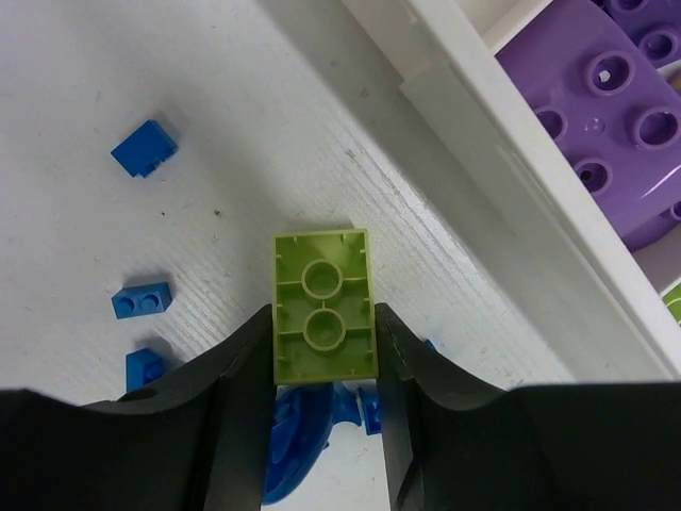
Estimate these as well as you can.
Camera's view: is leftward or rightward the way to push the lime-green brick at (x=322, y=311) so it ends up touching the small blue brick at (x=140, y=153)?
Leftward
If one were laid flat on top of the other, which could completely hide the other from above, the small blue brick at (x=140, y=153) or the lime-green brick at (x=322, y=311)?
The lime-green brick
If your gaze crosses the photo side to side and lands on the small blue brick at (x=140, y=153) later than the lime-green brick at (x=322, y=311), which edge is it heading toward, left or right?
Left
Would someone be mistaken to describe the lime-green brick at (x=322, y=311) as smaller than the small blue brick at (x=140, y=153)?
Yes
